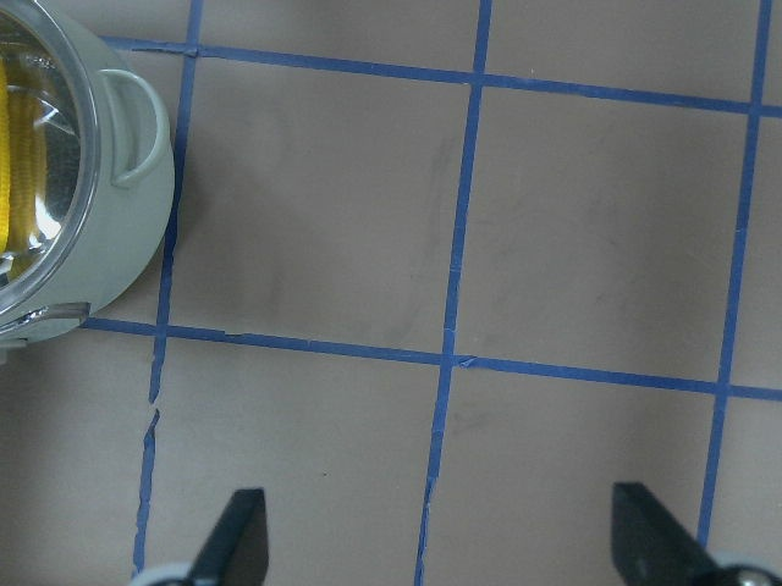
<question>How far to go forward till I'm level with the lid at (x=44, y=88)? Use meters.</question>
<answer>0.290 meters</answer>
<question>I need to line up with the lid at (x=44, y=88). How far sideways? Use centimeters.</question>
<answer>Left by 28.2 centimeters</answer>
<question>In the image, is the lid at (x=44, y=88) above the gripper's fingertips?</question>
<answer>Yes</answer>
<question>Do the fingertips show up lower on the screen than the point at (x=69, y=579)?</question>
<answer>No</answer>
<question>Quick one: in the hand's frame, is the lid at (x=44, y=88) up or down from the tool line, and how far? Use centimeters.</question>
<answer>Up by 18.7 centimeters</answer>
